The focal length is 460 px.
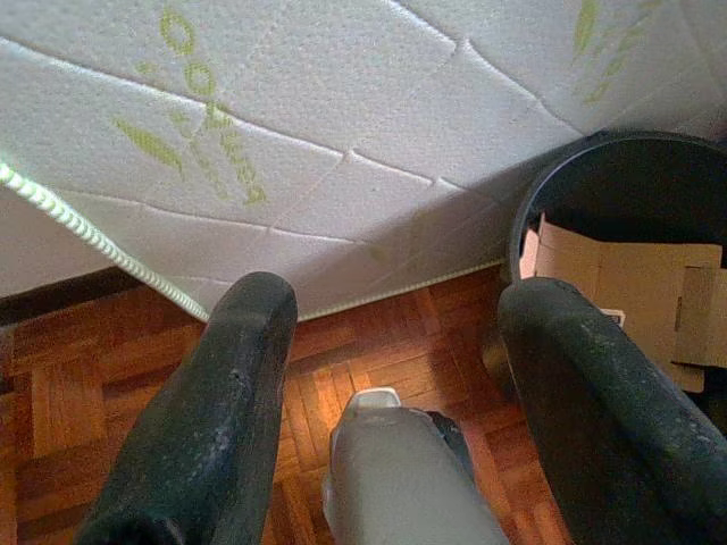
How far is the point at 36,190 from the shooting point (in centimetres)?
30.2

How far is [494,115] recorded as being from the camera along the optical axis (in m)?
0.371

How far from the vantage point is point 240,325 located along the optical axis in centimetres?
7.5

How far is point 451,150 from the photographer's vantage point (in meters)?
0.398

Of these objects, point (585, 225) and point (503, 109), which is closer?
point (503, 109)

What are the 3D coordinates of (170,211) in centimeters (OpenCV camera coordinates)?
(-15.7, -4.7, 36.3)

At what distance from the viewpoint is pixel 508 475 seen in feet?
2.063

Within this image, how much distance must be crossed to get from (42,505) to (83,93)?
0.629 metres

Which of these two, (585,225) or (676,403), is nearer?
(676,403)

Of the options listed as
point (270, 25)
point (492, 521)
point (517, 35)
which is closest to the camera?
point (492, 521)

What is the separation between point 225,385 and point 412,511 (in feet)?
0.427

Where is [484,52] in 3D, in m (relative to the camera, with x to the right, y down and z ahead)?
(0.074, -0.145, 0.305)

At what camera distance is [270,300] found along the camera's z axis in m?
0.089

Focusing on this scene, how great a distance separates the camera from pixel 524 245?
0.487 meters

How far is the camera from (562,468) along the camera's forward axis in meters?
0.076

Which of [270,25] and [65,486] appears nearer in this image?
[270,25]

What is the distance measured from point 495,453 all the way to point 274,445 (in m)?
0.624

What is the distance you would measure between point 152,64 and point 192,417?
241 millimetres

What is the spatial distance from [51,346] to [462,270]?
2.094 ft

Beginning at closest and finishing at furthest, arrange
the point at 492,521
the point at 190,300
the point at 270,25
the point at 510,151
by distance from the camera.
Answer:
the point at 492,521
the point at 270,25
the point at 510,151
the point at 190,300

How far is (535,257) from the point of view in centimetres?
52.8

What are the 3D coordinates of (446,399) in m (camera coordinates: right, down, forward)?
(0.107, 0.180, 0.658)

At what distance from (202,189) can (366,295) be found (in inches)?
14.23
